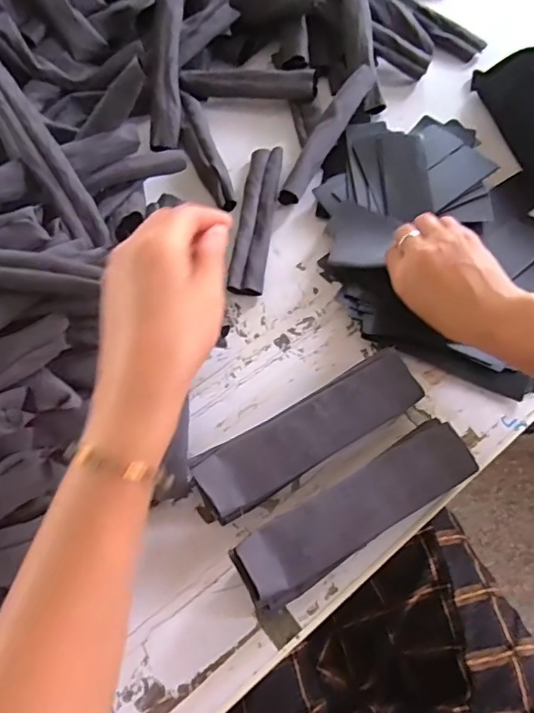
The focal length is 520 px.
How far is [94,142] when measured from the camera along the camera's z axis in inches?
19.18

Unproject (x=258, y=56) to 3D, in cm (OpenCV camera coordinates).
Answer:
(-1.2, -39.0, 68.0)

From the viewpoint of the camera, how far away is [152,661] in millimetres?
368

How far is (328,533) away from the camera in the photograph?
375 mm

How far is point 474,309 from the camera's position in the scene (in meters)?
0.401

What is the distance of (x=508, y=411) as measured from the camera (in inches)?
17.38

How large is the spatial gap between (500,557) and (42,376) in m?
1.071

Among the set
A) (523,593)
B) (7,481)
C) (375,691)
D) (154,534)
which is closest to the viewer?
(7,481)

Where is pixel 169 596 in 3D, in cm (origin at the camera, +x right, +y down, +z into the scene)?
(-7.3, 17.9, 39.0)

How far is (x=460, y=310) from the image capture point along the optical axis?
1.334 feet

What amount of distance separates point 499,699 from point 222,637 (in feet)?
0.914

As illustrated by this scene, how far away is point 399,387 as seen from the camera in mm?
414

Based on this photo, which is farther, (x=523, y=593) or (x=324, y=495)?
(x=523, y=593)

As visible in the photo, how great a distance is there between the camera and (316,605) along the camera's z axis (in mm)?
379

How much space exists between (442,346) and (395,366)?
69 millimetres

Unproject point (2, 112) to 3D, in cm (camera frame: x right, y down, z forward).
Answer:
(-22.1, -20.3, 43.5)

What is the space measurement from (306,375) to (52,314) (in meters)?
0.215

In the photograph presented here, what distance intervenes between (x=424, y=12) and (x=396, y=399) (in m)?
0.538

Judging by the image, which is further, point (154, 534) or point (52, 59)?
point (52, 59)

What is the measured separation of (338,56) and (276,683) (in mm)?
686

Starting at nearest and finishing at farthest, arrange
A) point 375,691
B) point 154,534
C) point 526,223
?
point 154,534 → point 375,691 → point 526,223

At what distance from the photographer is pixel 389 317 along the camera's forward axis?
1.535ft

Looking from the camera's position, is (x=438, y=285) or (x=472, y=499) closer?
(x=438, y=285)
